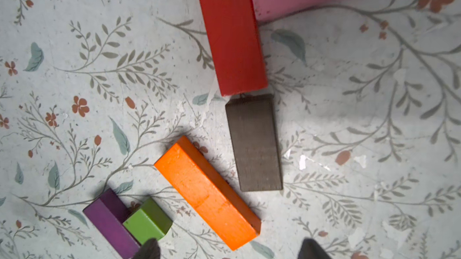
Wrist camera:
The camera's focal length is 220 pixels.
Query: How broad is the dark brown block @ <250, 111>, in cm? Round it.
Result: 3 centimetres.
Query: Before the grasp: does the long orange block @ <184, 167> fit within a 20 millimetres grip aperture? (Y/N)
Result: N.
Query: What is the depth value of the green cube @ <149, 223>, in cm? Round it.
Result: 19 centimetres.
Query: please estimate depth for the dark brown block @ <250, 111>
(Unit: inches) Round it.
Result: 5 inches.
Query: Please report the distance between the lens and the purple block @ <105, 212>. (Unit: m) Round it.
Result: 0.19 metres.
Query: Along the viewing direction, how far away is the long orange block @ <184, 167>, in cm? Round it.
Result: 16 centimetres.
